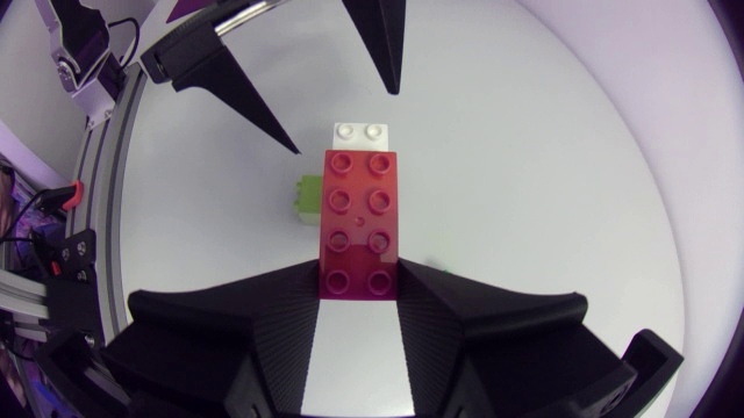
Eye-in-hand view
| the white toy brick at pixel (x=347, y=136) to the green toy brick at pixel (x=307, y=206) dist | 7 centimeters. |
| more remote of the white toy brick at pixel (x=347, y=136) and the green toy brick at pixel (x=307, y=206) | The green toy brick. |
